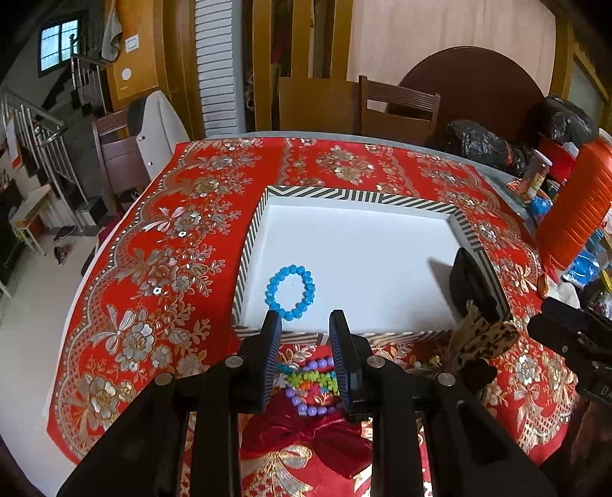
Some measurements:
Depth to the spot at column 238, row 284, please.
22.6 cm.
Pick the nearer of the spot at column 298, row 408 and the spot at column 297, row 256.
The spot at column 298, row 408.
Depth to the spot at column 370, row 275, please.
28.5 cm.
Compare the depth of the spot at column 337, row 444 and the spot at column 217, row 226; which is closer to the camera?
The spot at column 337, row 444.
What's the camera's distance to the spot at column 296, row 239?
31.9 cm.
